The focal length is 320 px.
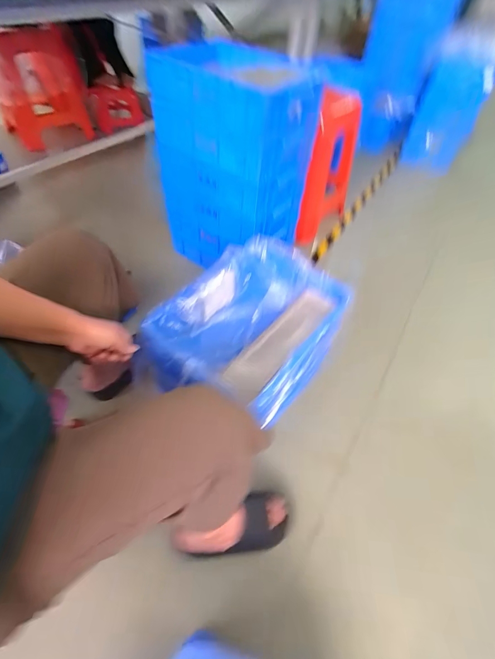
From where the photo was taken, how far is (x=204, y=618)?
2.088 feet

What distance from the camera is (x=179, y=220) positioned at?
1.160 meters

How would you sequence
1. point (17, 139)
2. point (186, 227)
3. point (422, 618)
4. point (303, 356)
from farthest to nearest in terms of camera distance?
1. point (17, 139)
2. point (186, 227)
3. point (422, 618)
4. point (303, 356)

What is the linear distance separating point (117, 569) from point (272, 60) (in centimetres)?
125.7

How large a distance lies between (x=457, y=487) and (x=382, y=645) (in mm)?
434

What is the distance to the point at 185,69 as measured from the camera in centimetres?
69.8

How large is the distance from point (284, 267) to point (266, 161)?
0.306 m

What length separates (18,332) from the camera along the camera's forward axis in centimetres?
45.9

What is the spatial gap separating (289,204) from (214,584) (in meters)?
1.056

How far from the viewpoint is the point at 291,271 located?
0.813 metres

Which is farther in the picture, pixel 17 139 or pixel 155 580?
pixel 17 139

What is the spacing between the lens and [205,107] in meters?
0.746

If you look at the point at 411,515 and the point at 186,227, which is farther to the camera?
the point at 186,227

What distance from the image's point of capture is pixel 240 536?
62.2cm

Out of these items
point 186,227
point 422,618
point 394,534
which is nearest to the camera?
point 422,618

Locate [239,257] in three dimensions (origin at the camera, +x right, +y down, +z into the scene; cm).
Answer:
(-2.1, -18.4, 80.3)

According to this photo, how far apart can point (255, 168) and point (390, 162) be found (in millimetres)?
1209

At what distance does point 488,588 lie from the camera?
0.744m

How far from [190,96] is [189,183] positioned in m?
0.286

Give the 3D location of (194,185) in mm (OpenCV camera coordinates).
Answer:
(-169, -463, 1010)

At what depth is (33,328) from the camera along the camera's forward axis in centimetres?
46.2

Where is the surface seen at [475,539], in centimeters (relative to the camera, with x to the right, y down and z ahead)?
(58.7, 54.3, 81.4)

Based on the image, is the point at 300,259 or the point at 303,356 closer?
the point at 303,356
